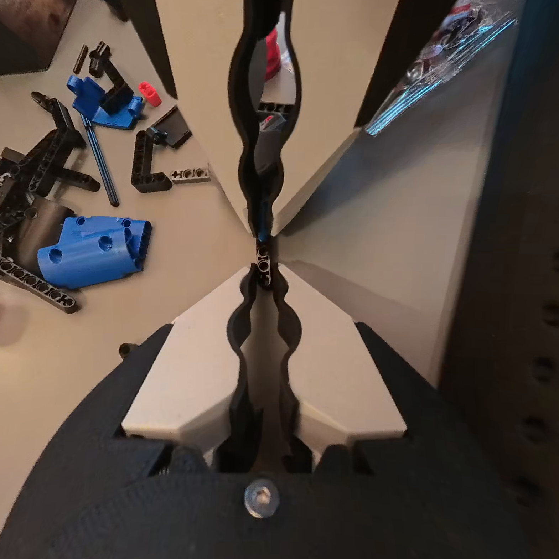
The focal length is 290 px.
how far away is point (286, 378) from the camera in this shot
Round it.
7cm
how far away is point (148, 303) from the camera in this shot
Round it.
16cm
I'd like to know which is nearer the camera: point (209, 312) or point (485, 40).
Point (209, 312)
Point (356, 542) is it farther from camera than point (44, 221)? (yes/no)
No
What's the distance to point (181, 19) from the camera position? Round it.
8cm
